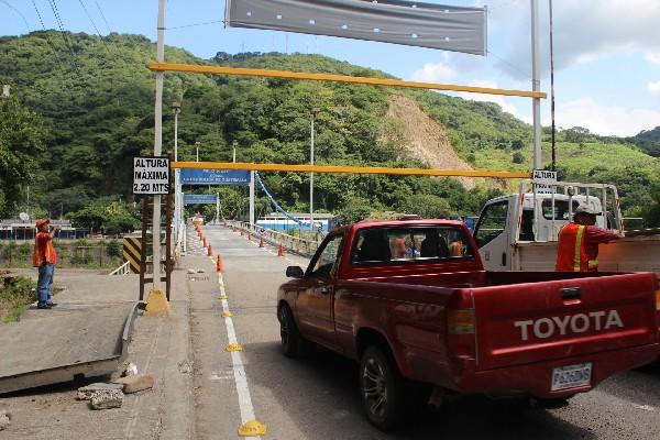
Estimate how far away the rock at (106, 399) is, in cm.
510.9
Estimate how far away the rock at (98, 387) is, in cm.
541.0
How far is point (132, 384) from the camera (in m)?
5.633
